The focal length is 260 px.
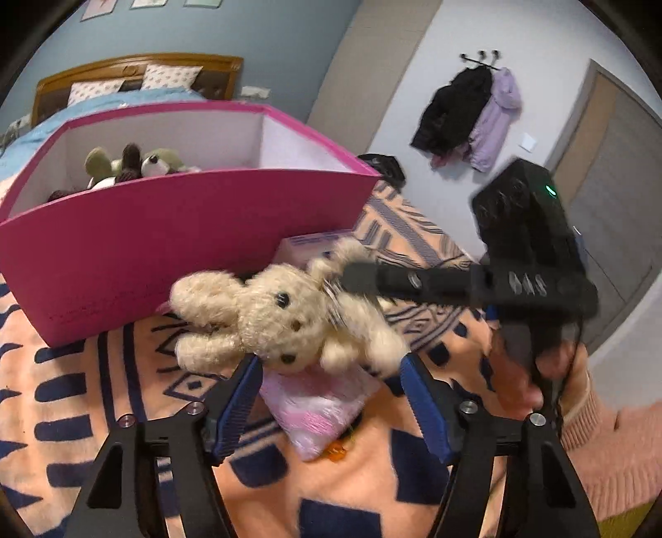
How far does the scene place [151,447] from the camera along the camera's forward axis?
0.054 metres

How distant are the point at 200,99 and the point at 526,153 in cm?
201.0

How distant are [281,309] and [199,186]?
0.078 metres

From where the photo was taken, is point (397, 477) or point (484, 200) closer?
point (397, 477)

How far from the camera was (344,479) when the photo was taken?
0.129m

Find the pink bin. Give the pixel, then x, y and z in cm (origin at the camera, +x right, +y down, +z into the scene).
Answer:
(186,232), at (-8.5, -3.5, 12.7)

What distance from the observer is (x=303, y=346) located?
0.122 m

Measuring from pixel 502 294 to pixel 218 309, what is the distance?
0.131m

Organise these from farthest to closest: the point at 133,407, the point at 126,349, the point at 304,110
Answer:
the point at 304,110 → the point at 126,349 → the point at 133,407

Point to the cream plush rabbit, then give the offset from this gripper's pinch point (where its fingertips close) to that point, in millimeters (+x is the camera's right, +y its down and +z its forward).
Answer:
(289,319), offset (-20, -22, -12)

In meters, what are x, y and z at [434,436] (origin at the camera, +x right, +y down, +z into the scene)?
(0.034, 0.048, 0.070)

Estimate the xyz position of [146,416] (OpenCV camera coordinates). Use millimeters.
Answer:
(-113, 75, 110)

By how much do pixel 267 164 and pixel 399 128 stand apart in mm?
1645

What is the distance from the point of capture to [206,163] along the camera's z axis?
1.005 feet

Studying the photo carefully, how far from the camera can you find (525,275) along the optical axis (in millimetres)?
96

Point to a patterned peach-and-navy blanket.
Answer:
[103, 414]

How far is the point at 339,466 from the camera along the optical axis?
0.445 feet

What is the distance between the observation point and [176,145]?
252 mm

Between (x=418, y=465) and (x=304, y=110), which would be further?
(x=304, y=110)

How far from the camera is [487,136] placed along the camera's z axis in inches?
40.65
